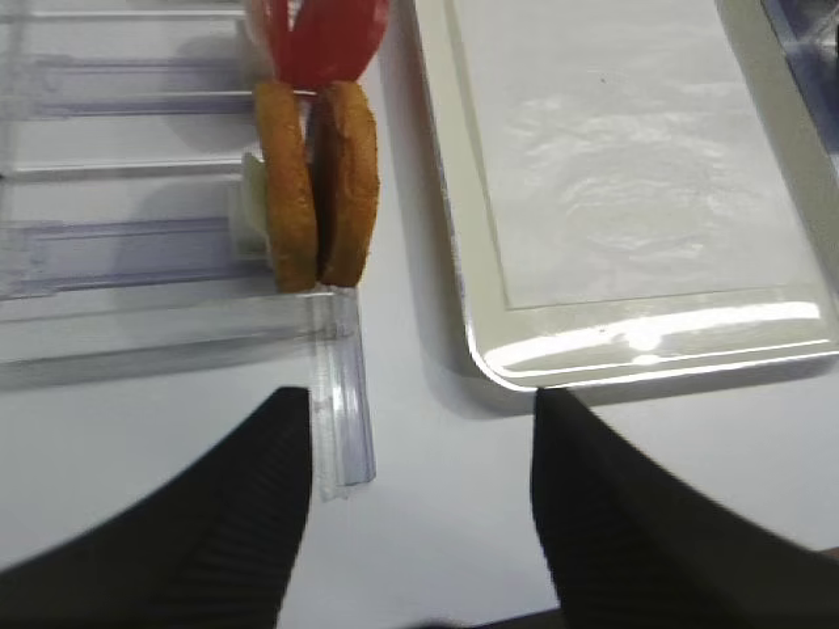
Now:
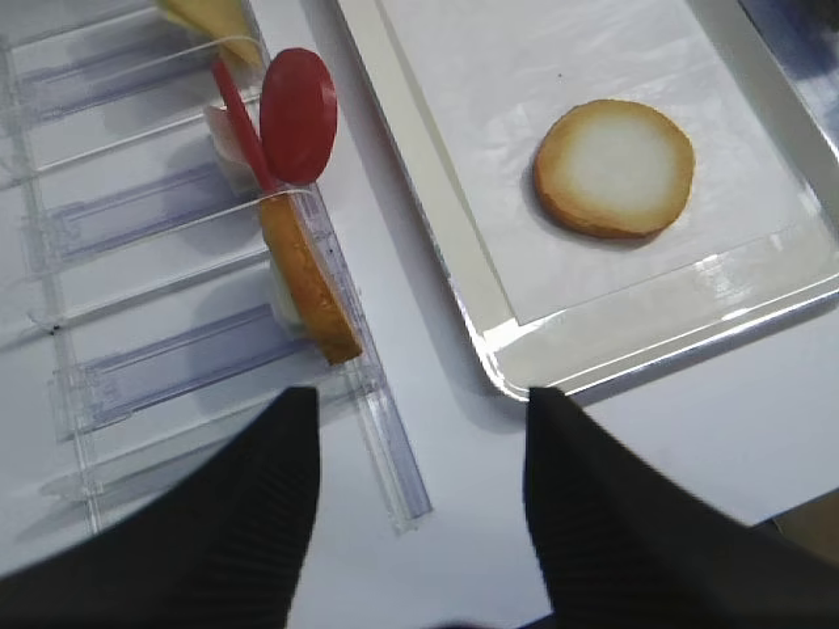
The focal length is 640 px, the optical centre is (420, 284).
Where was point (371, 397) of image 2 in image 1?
[334, 343]
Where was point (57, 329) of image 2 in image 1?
[1, 178]
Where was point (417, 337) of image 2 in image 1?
[400, 293]
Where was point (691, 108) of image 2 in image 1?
[721, 147]
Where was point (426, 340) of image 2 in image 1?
[409, 298]
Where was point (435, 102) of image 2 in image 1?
[473, 70]
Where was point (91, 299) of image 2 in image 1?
[48, 158]
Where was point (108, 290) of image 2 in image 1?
[71, 154]
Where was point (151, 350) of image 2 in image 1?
[101, 229]
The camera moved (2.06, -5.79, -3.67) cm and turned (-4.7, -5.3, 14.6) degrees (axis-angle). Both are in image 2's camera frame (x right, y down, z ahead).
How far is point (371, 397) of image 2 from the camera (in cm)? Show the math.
Match in image 1: (334, 343)
Lens distortion: small
Corrected for the turn = (334, 343) rotated by (4.7, 5.3, -14.6) degrees = (404, 303)
Parallax in y = 303 - 397 = -94 px
Pixels from centre = 303 - 284 = 19 px
Depth = (focal length × move down - pixels from centre × move ahead) / parallax = (640 × (-5.79) - 19 × (-3.67)) / (-94) = (-3705.6 - (-69.73)) / (-94) = -3635.87 / (-94) = 38.7 cm
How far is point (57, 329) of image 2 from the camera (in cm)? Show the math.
Match in image 1: (1, 178)
Lens distortion: small
Corrected for the turn = (1, 178) rotated by (4.7, 5.3, -14.6) degrees = (58, 229)
Parallax in y = 229 - 329 = -100 px
Pixels from centre = 229 - 284 = -55 px
Depth = (focal length × move down - pixels from centre × move ahead) / parallax = (640 × (-5.79) - (-55) × (-3.67)) / (-100) = (-3705.6 - 201.85) / (-100) = -3907.45 / (-100) = 39.1 cm
